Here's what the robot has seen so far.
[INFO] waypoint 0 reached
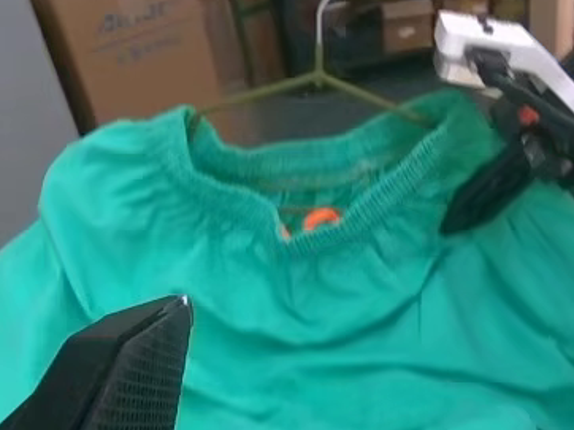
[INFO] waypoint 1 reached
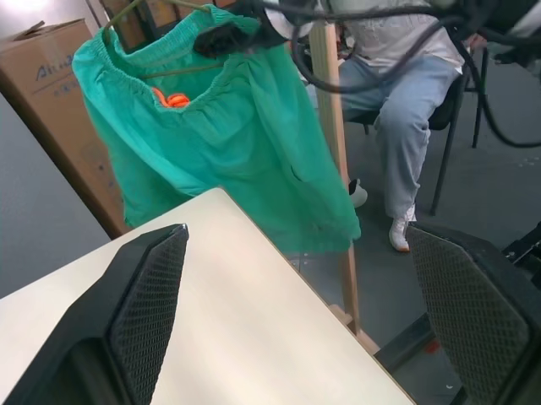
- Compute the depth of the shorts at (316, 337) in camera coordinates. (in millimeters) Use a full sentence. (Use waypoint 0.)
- By my estimate, the shorts at (316, 337) are 350 mm from the camera.
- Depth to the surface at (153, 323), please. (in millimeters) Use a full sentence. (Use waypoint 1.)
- Along the camera's viewing axis, the surface at (153, 323) is 76 mm out.
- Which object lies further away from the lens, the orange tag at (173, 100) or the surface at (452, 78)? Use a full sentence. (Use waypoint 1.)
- Checking the orange tag at (173, 100) against the surface at (452, 78), the farther from the camera turns out to be the surface at (452, 78).
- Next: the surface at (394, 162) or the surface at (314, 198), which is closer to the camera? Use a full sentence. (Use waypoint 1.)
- Checking the surface at (394, 162) against the surface at (314, 198), the one with less depth is the surface at (314, 198).
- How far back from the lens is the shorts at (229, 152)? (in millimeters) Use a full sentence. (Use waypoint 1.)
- The shorts at (229, 152) are at a depth of 485 mm.
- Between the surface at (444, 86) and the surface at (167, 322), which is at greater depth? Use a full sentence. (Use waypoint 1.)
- Out of the surface at (444, 86) and the surface at (167, 322), the one further from the camera is the surface at (444, 86).
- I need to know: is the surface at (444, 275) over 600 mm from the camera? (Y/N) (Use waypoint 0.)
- N
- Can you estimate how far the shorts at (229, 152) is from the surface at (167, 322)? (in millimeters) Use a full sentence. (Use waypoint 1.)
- The 3D distance between the surface at (167, 322) and the shorts at (229, 152) comes to 414 mm.
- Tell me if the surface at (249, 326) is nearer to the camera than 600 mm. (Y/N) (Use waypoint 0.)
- Y
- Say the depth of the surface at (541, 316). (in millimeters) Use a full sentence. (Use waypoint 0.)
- The surface at (541, 316) sits 334 mm from the camera.
